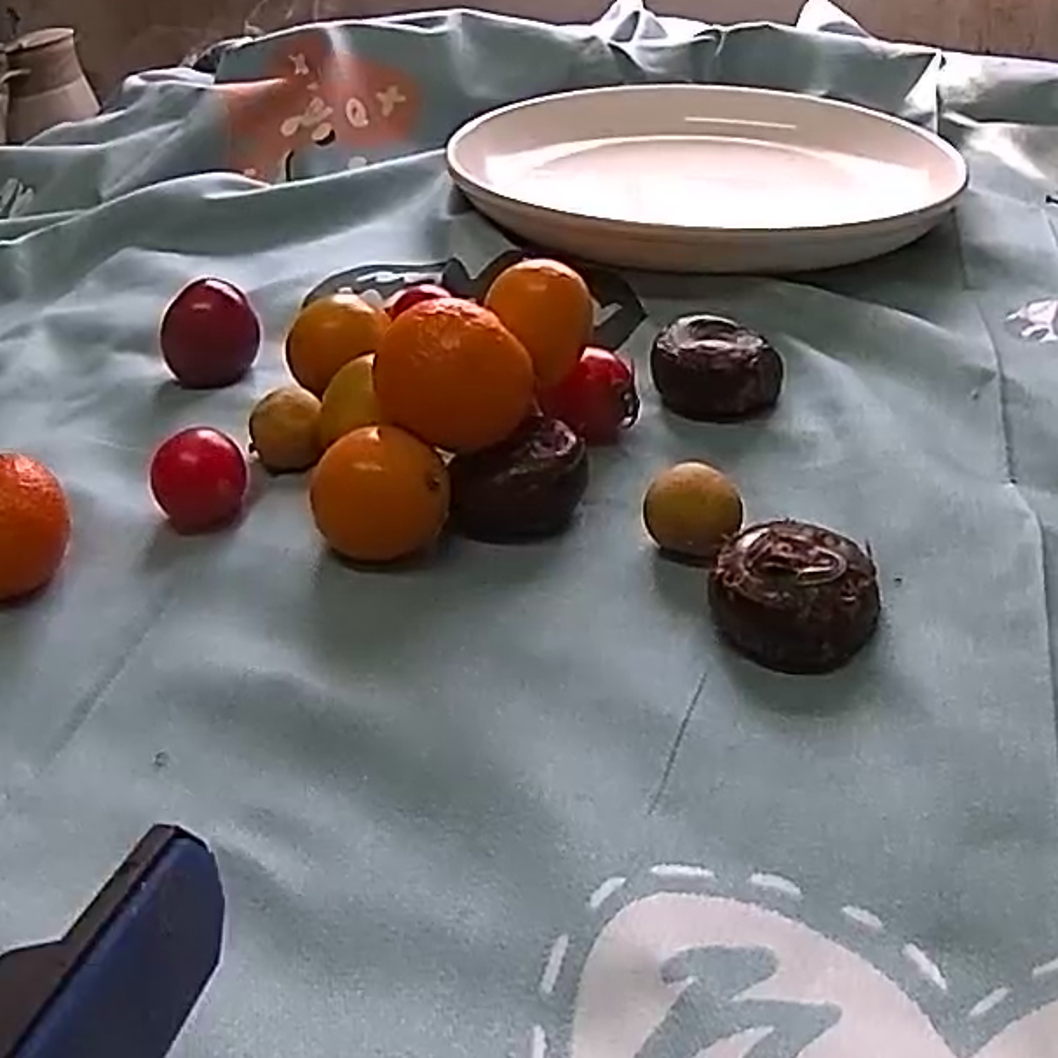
Which way, right or left in the camera view, would the lone orange at <2, 527> need to slide to close the horizontal gap with the dark wrinkled fruit at <795, 596>?
right
If this image were projected onto a see-through screen, is the lone orange at <2, 527> on the left or right for viewers on the projector's side?
left
Assuming x increases rightward, does the empty white plate at <708, 175> have a smaller x-coordinate than the image's centre pixel?
no
